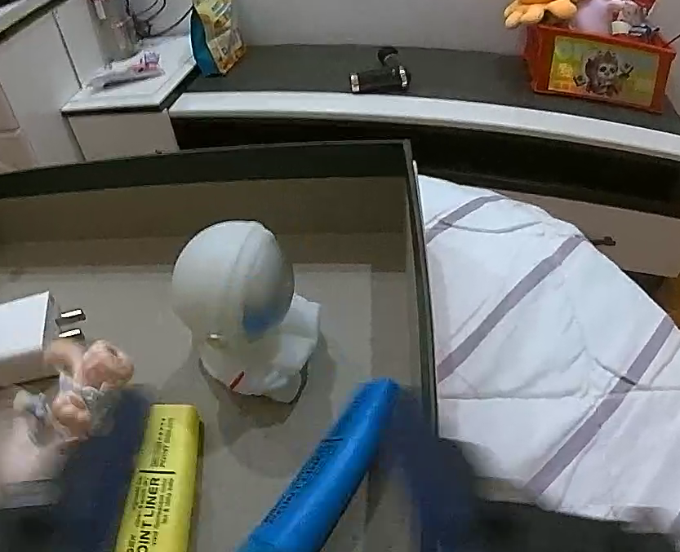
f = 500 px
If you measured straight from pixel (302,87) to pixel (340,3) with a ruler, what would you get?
29.9 centimetres

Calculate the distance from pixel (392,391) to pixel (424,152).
86.3 centimetres

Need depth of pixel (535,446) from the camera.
18.0 centimetres

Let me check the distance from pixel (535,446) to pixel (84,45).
134.0 centimetres

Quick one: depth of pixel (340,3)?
113.1 centimetres

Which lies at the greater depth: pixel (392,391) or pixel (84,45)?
pixel (84,45)

